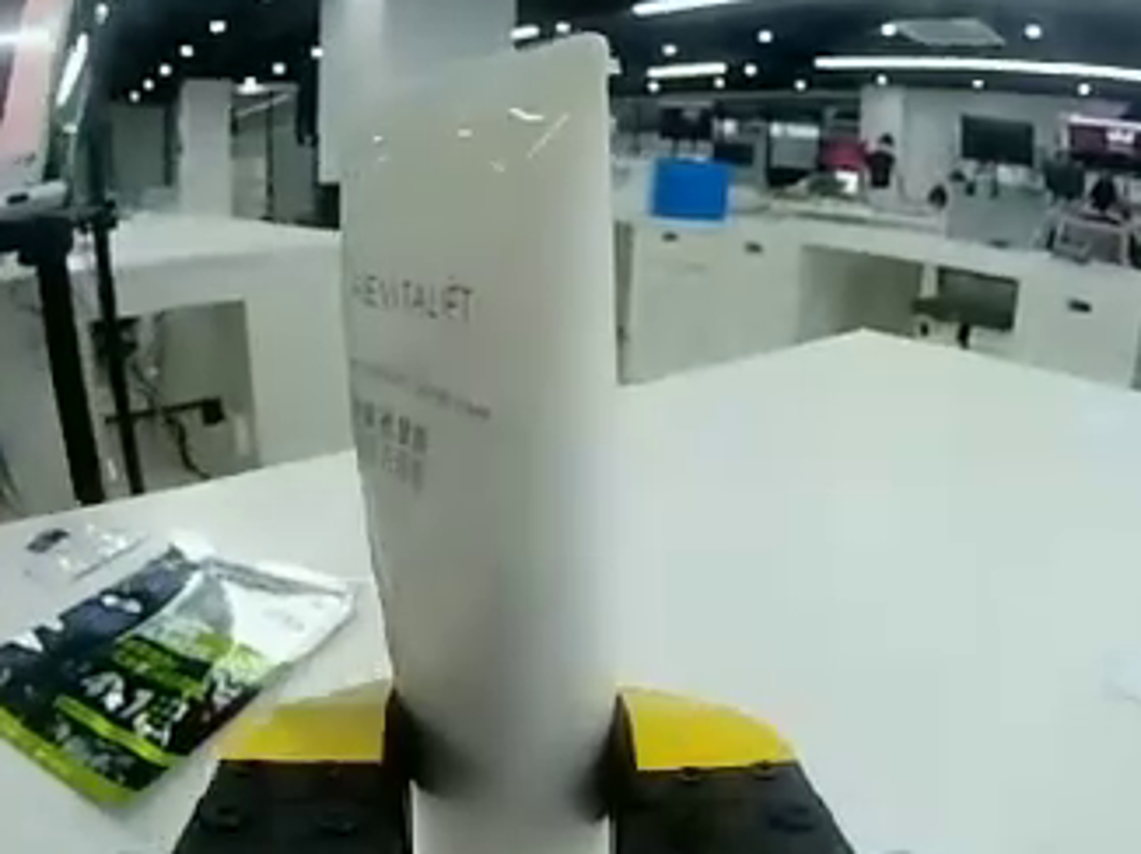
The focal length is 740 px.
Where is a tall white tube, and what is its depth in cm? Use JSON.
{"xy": [477, 229], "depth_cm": 7.6}
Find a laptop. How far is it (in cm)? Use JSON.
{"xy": [19, 22], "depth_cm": 45.5}
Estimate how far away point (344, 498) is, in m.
0.421
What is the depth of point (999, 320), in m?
2.639
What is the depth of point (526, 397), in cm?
7.9
